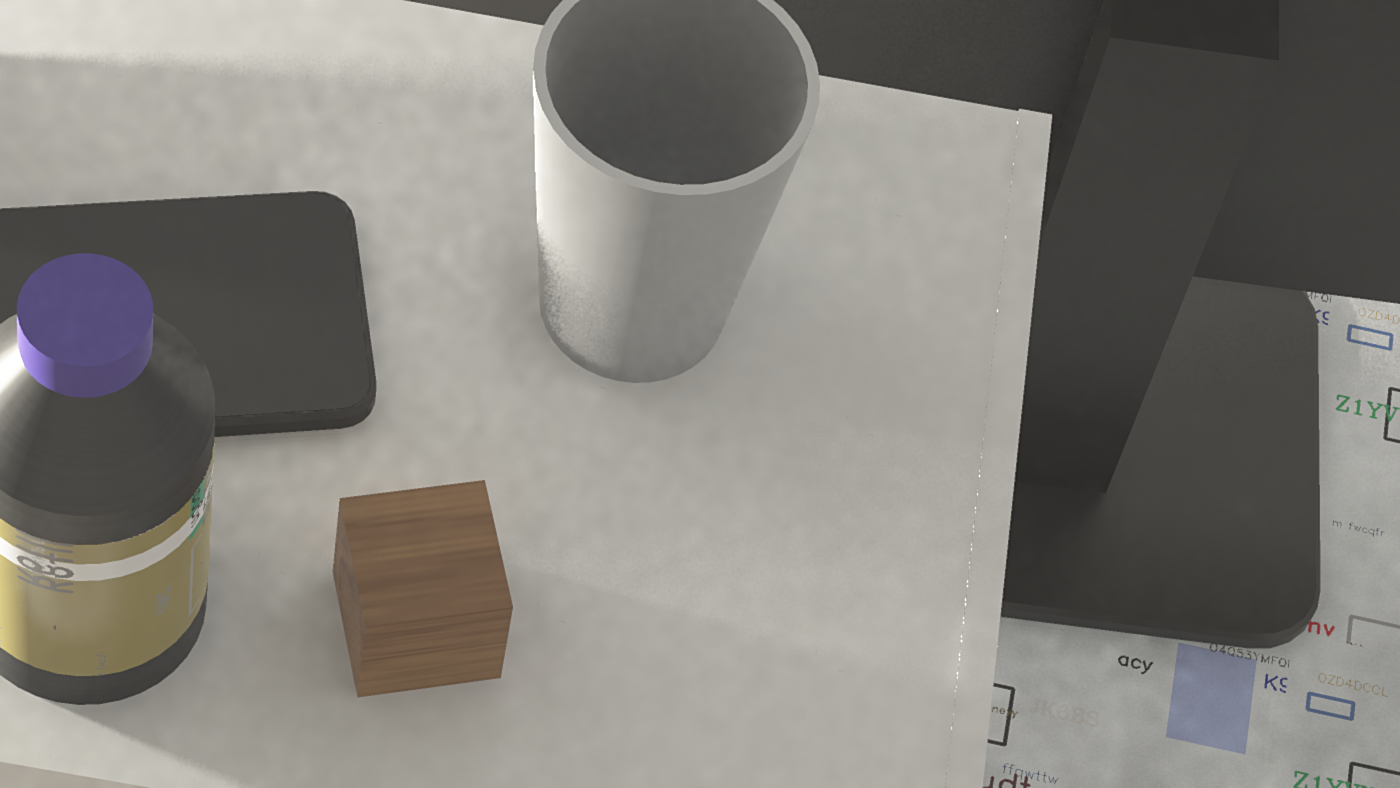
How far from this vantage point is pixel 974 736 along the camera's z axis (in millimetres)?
1031

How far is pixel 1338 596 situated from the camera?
60.73 inches

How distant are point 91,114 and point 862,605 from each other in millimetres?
247

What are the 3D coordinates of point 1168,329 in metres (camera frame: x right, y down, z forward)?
(0.165, -0.023, 1.449)

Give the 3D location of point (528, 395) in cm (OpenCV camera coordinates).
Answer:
(-4.5, 0.0, 107.0)

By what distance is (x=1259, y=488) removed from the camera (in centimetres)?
155.2

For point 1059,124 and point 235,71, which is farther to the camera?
point 1059,124

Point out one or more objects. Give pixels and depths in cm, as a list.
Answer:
- bottle [100, 486]: 92.7 cm

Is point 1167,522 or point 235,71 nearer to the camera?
point 235,71

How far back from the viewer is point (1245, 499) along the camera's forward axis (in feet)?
5.08

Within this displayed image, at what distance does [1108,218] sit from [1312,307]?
230mm

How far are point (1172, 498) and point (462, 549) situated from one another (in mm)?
593

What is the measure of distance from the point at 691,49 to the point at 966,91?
1.167 ft

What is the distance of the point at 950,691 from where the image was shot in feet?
3.40

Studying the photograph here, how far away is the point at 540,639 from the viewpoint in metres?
1.03

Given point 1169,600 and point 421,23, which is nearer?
point 421,23

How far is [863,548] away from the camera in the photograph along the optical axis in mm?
1057

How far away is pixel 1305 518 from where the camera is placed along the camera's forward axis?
1.55m
